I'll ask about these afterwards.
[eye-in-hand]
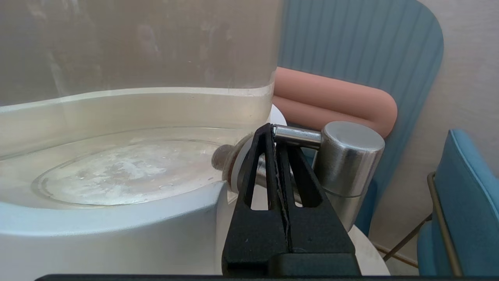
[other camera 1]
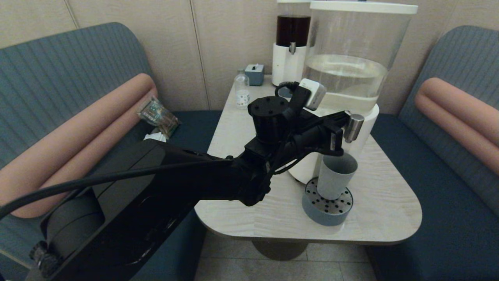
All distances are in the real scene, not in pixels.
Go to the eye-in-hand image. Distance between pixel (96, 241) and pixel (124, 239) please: 10 mm
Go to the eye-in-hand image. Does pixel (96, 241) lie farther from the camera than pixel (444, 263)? no
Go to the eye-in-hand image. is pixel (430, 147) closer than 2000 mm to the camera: yes
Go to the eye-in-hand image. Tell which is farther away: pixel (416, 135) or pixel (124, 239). pixel (416, 135)
